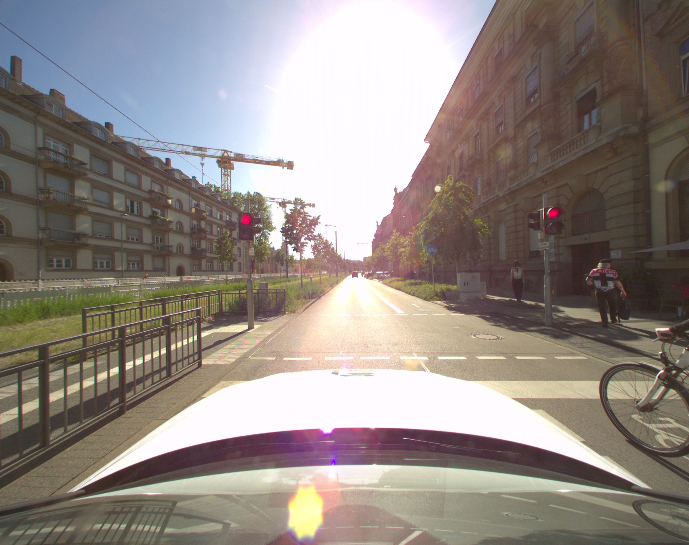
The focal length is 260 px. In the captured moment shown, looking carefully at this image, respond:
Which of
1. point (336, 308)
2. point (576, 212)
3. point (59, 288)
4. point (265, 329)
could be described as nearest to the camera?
point (265, 329)

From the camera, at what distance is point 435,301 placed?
13.5 metres

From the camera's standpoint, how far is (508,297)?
44.5 ft

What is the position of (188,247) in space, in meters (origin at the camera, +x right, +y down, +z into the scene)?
(-24.31, -3.52, 39.02)

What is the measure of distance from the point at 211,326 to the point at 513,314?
9.83 meters

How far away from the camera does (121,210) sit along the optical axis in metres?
28.0

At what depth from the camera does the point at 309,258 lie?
76.9 meters

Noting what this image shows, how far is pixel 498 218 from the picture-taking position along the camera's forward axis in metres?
18.4

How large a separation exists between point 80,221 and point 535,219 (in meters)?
34.4

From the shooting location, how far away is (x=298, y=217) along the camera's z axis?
1643 centimetres

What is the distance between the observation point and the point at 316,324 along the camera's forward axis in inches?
304

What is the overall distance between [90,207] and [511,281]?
35221 mm

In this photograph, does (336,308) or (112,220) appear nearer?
(336,308)

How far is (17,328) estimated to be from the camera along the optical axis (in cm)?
853

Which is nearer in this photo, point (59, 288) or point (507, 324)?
point (507, 324)

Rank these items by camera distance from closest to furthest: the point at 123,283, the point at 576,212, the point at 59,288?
the point at 576,212
the point at 59,288
the point at 123,283

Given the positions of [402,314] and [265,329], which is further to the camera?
[402,314]

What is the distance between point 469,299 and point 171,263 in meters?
37.7

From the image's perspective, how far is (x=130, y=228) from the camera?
29.2 metres

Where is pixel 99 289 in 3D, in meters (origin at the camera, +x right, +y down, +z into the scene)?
(-13.65, 0.98, 14.06)

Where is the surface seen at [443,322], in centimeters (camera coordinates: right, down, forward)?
(283, 154, 775)

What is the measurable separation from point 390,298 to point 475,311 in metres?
5.88

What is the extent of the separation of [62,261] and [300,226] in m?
22.8
